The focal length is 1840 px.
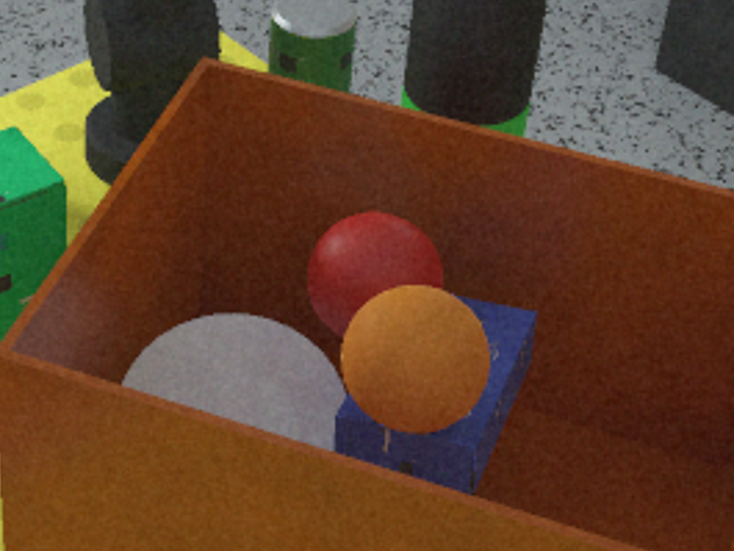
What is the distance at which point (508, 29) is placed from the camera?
1.21 meters

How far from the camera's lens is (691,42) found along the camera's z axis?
2.63 m

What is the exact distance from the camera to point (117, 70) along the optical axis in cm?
133.6

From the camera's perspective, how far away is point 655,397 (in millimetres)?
1235

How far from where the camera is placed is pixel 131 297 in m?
1.15

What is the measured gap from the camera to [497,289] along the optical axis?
1.22m

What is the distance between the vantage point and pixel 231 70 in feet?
3.85

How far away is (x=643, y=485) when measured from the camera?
123.5cm

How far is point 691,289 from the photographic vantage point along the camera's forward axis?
1.17 meters
